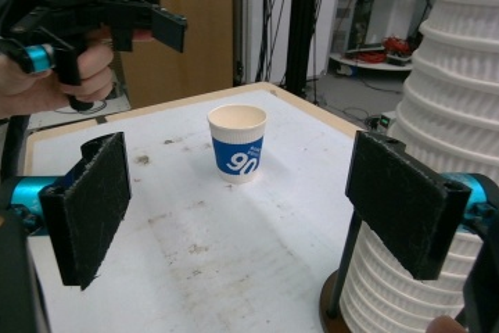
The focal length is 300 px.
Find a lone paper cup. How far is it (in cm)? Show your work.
Position in the image: (237, 143)
Edges: (237, 104), (237, 182)
Size in the image = 182 - 104 = 78 px
Actual size ≈ 10.7 cm
Depth = focal length · actual size / size in the image = 300 · 10.7 / 78 = 41.2 cm
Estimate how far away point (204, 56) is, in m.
1.987
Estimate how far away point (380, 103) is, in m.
2.401
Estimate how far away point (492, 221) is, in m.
0.066
